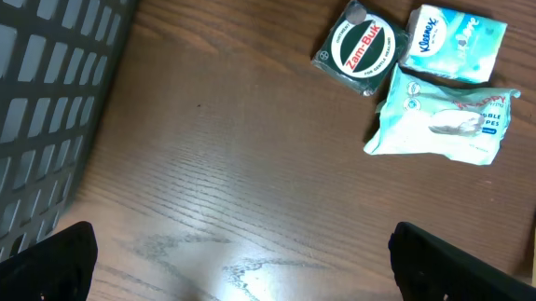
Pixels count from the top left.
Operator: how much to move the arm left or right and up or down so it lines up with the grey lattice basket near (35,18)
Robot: Adjust 104 mm to the left and 58 mm up.
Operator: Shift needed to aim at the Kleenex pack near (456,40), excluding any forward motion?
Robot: 186 mm to the right and 31 mm up in the gripper frame.
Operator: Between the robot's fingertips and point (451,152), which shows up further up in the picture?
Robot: In the picture, point (451,152) appears further up.
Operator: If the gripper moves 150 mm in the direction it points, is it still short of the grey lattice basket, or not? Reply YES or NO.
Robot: NO
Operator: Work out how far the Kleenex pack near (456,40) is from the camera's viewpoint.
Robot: Somewhere near 257 mm.
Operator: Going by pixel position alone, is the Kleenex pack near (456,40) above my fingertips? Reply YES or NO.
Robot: YES.
